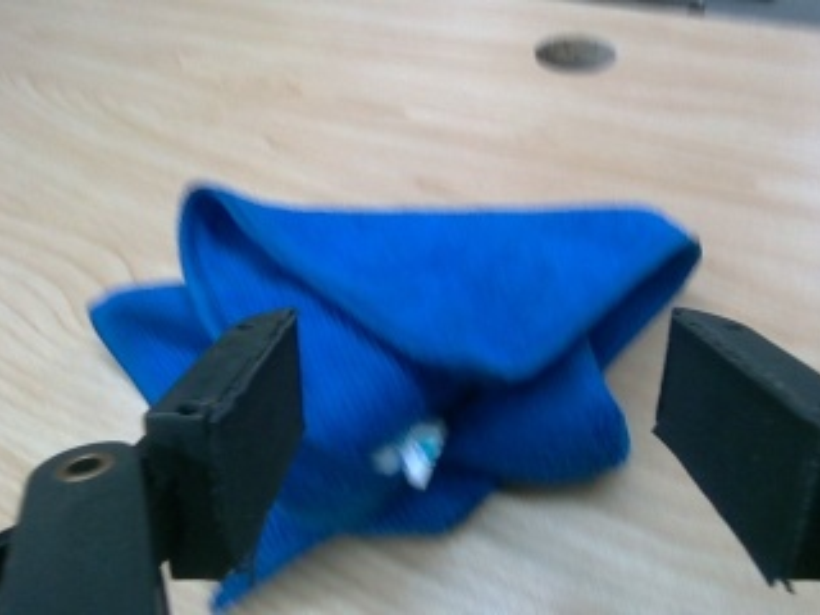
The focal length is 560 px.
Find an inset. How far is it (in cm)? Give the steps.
Location: (575, 52)
Edge pixels: (534, 53), (616, 53)
Size in pixels = 616 - 534 = 82 px
Real size ~ 5.0 cm
Distance from the camera = focal length * real size / size in pixels = 560 * 5.0 / 82 = 34.1 cm
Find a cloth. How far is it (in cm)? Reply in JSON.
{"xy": [431, 308], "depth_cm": 15.0}
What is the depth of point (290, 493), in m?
0.13
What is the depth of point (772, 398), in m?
0.07
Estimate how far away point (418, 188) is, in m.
0.26
